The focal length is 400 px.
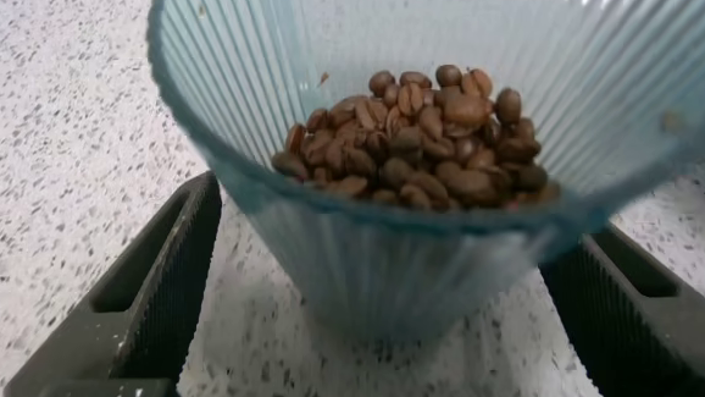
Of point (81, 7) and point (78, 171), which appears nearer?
point (78, 171)

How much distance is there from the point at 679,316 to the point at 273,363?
11.2cm

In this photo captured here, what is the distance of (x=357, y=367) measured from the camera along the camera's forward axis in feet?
0.441

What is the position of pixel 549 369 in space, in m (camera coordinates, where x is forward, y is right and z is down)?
(0.133, 0.066, 0.057)

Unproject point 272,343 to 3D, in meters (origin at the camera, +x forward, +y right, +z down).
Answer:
(0.138, -0.028, 0.051)

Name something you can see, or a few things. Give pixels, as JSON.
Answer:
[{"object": "solid", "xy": [422, 138]}, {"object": "cup", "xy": [442, 163]}]

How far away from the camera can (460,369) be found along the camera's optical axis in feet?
0.439

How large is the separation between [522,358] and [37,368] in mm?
134

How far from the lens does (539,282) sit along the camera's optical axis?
0.485 ft

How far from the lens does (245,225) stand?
16.2 cm

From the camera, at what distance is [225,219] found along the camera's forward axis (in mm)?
164

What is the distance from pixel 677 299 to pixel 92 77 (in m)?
0.261

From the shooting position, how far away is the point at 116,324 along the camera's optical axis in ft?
0.227

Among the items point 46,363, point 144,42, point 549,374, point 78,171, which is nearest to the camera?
point 46,363

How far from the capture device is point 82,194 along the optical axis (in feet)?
0.563

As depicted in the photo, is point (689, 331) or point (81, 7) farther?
point (81, 7)

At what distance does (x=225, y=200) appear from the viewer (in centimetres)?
16.8

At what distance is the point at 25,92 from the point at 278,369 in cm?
20.6
